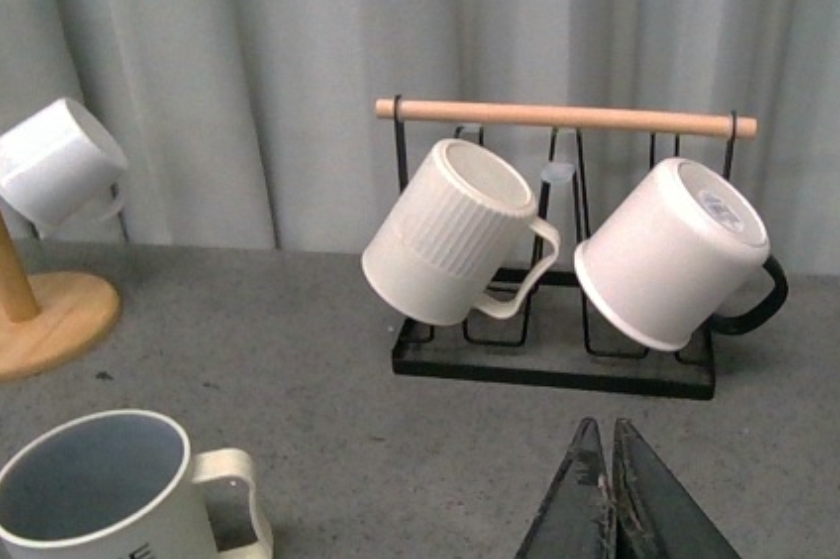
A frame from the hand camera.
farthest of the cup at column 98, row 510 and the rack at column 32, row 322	The rack
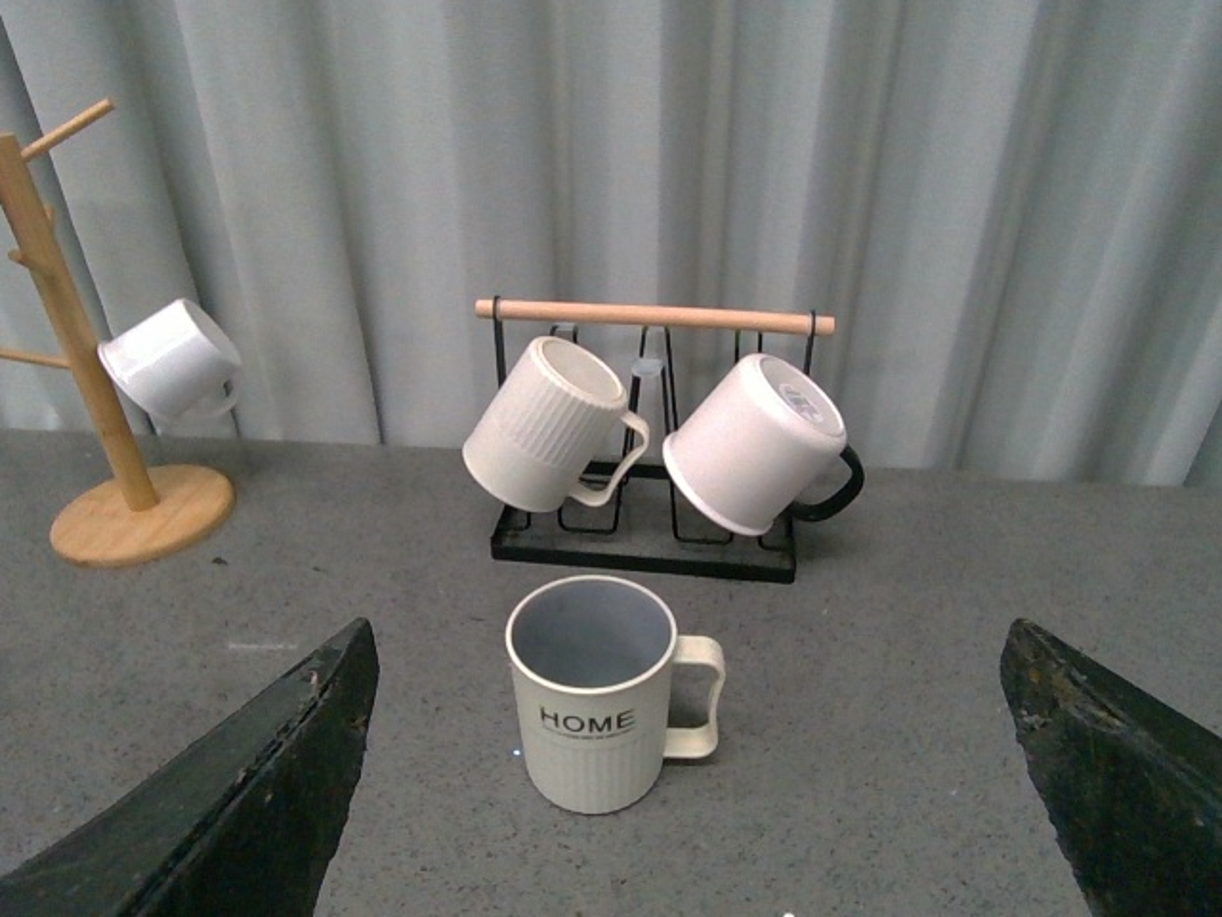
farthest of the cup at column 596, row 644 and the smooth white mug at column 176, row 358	The smooth white mug
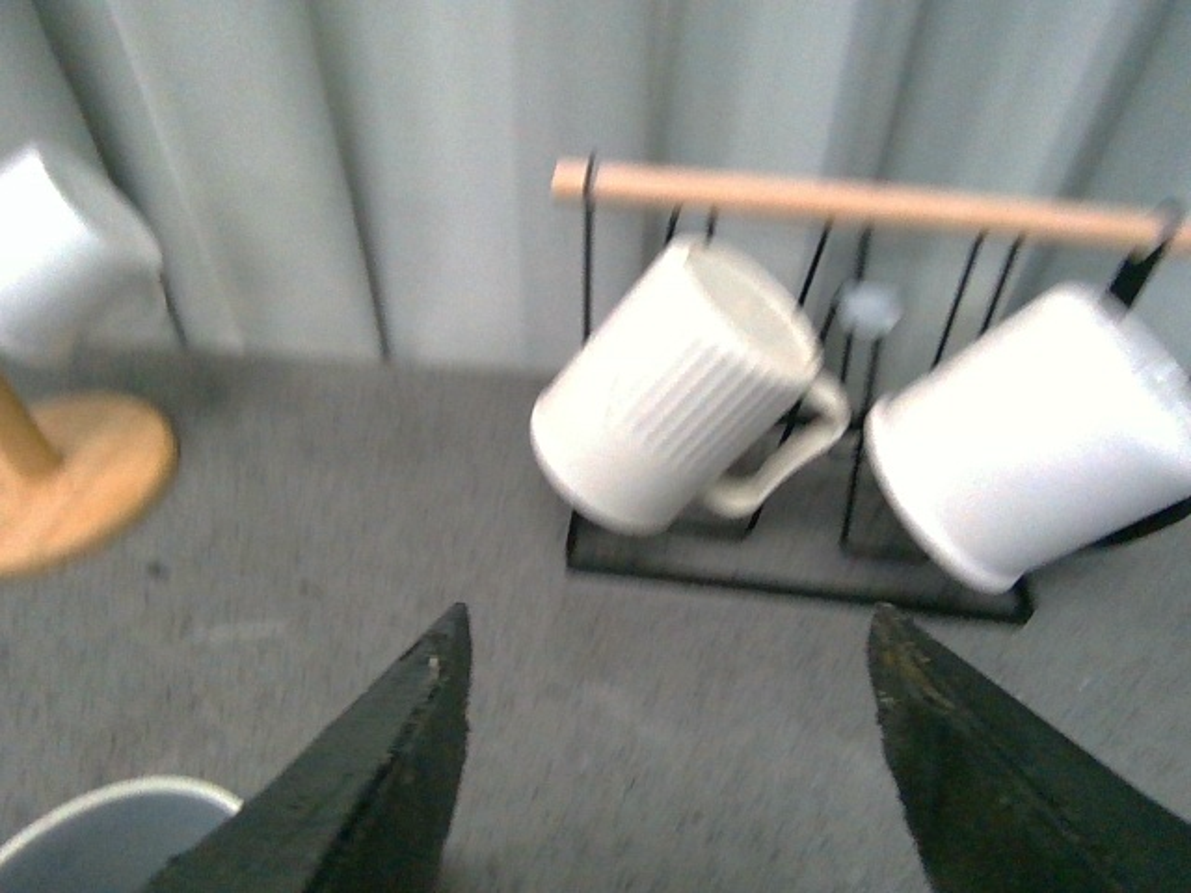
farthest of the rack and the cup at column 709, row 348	The rack
